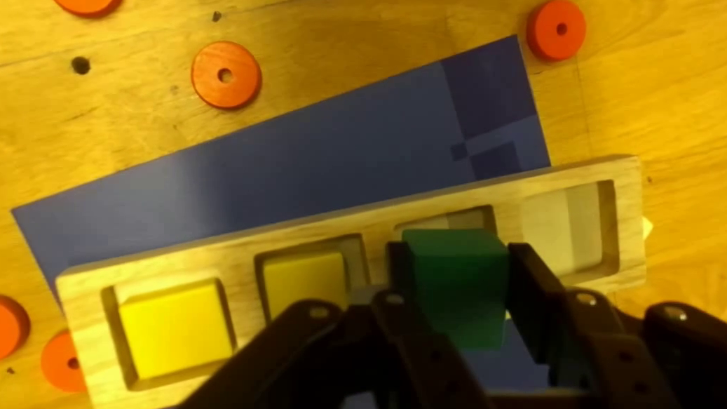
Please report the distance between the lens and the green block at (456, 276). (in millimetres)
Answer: About 161 mm.
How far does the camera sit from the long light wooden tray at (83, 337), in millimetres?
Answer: About 171 mm.
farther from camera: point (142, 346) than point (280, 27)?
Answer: Nope.
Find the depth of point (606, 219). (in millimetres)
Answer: About 206 mm.
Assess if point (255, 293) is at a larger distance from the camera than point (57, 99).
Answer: Nope.
